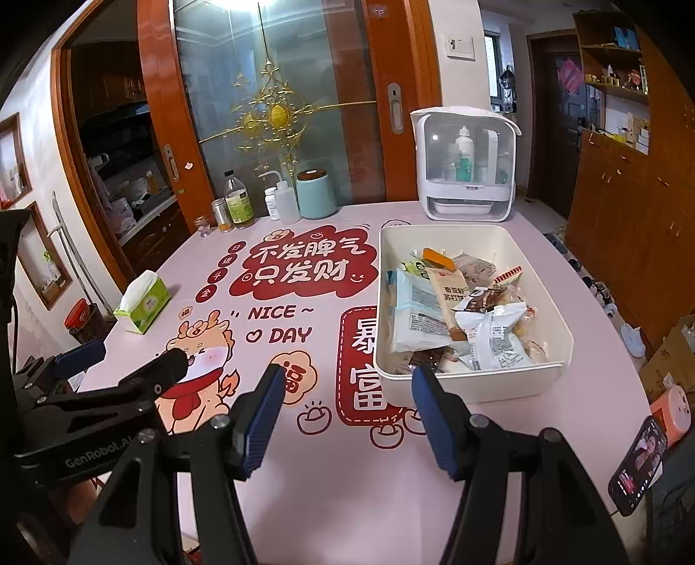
For a 4.3 centimetres opening, is the teal canister at pixel <316, 194> narrow enough?
Answer:
no
Figure out whether the teal canister at pixel <316, 194> or the white rectangular bin at pixel <469, 383> is nearer the camera.
Answer:
the white rectangular bin
For the white cabinet box at pixel <465, 165> and the green tissue pack at pixel <143, 300>, whose distance to the camera is larger?
Answer:
the white cabinet box
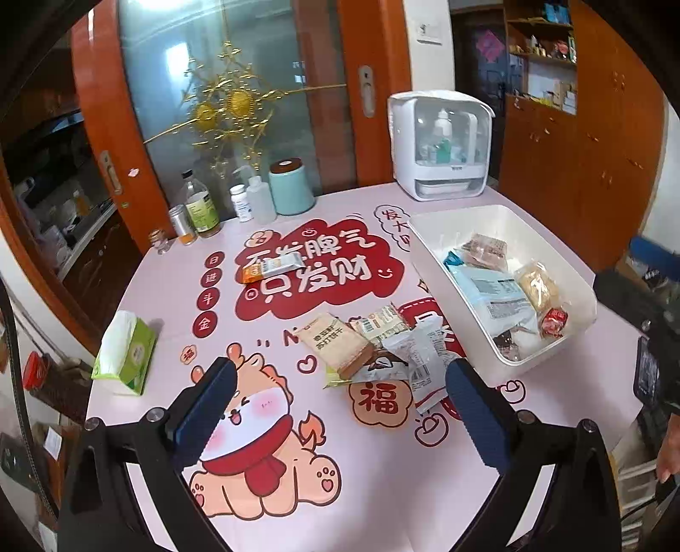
Figure out whether the white storage cabinet at pixel <441, 144> or the white bin at pixel <429, 263> is nearer the camera.
Answer:
the white bin
For the green tissue box at pixel <130, 354> and the teal canister at pixel <291, 186>, whose distance to the camera is larger?
Answer:
the teal canister
